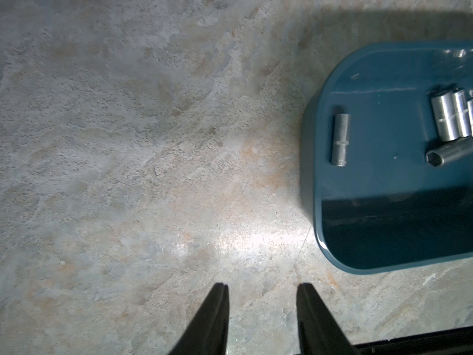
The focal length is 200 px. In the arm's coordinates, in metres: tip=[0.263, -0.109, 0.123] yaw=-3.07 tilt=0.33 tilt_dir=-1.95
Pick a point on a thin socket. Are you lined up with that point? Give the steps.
Thin socket: at (342, 122)
Spot straight below the gripper: (246, 212)
Gap right in the image ≈ 0.095 m
Gap up in the image ≈ 0.085 m
Image right, in the arm's axes = (cos(yaw), sin(yaw)) = (cos(-3.07), sin(-3.07)) = (-0.997, -0.072)
Image up, in the arm's axes = (-sin(yaw), cos(yaw)) = (0.072, -0.997)
Move = gap right · image right + gap up · image up = 0.095 · (-0.997, -0.072) + 0.085 · (0.072, -0.997) = (-0.089, -0.092) m
Goal = tip + move = (0.263, -0.109) + (-0.089, -0.092) = (0.174, -0.201) m
Length of the move = √((-0.089)² + (-0.092)²) = 0.128 m
Lined up (within 0.02 m)? 0.128 ≥ 0.02, so no
